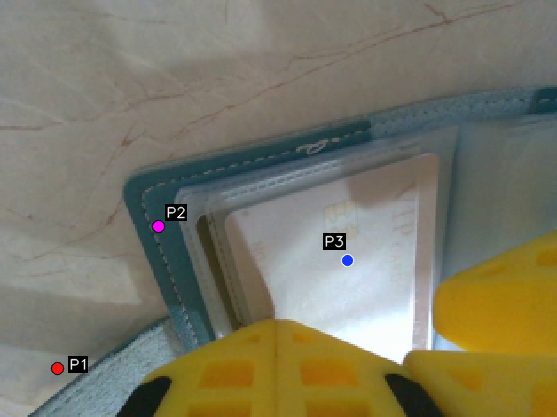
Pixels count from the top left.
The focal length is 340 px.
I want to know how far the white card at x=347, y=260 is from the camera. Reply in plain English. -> About 89 mm.
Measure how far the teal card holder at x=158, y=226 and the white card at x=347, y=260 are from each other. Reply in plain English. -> Roughly 48 mm in a straight line.
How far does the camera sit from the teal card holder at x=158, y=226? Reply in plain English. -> Around 76 mm.
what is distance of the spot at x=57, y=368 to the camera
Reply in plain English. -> Depth: 89 mm.
